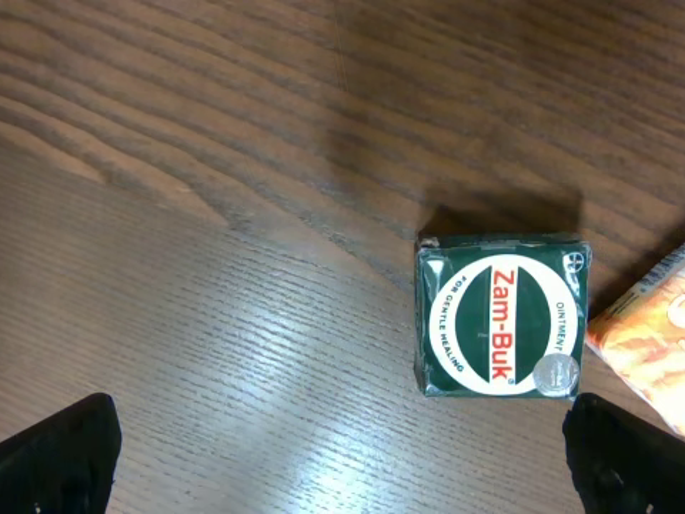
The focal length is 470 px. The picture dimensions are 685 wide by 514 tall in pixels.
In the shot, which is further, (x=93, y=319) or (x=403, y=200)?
(x=93, y=319)

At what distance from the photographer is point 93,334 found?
0.730 ft

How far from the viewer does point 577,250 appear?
6.62 inches

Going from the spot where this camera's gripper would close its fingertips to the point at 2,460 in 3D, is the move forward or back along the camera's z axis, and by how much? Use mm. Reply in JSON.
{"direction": "back", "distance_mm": 27}

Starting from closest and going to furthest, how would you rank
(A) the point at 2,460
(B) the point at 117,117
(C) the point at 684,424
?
(A) the point at 2,460 < (C) the point at 684,424 < (B) the point at 117,117

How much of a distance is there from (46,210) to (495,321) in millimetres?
205

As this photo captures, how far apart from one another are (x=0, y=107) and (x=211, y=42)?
0.104 meters

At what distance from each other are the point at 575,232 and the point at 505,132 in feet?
0.166

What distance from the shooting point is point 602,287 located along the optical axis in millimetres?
194

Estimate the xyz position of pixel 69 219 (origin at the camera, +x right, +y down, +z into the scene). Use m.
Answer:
(-0.127, -0.018, 0.213)

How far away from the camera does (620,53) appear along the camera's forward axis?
0.178 metres

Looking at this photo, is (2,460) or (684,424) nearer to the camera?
(2,460)

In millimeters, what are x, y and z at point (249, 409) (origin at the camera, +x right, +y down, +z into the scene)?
(-45, 73, 221)

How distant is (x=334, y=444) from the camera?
0.723ft

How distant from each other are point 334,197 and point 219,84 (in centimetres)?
6.8

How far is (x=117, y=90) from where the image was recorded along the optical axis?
199 millimetres

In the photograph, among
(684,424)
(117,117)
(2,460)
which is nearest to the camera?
(2,460)

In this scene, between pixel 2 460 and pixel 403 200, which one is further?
pixel 403 200

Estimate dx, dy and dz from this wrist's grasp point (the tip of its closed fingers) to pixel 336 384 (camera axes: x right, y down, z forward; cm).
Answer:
(-0.1, 2.5, 12.0)

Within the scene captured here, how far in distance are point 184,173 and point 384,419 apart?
0.144 meters

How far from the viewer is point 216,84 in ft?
0.639

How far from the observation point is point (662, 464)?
0.220 feet

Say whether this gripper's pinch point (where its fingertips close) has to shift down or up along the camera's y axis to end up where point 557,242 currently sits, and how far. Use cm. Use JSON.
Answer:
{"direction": "up", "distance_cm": 3.9}

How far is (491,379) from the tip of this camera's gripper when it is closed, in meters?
0.103

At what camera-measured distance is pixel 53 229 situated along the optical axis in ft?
0.704

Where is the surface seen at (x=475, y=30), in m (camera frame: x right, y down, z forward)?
(0.052, -0.089, 0.181)

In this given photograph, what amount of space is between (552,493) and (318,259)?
0.154m
